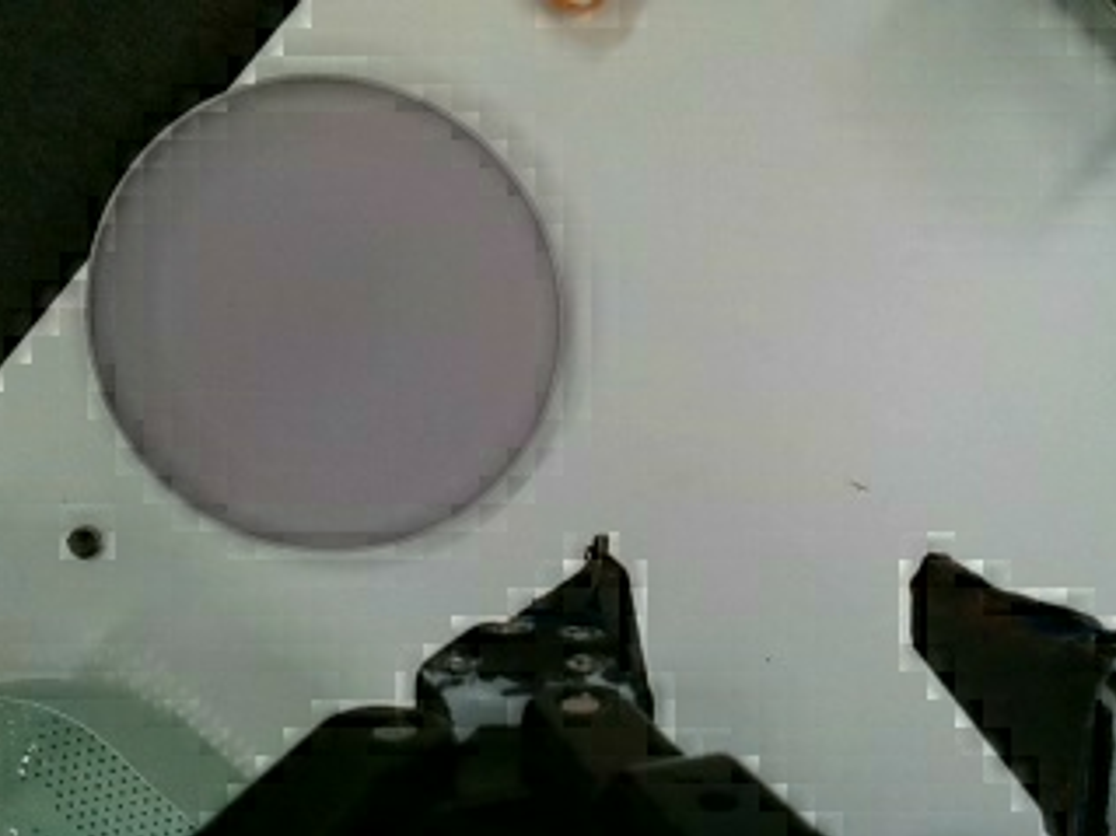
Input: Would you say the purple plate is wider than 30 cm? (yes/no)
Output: no
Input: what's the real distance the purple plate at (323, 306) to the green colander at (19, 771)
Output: 24.0 cm
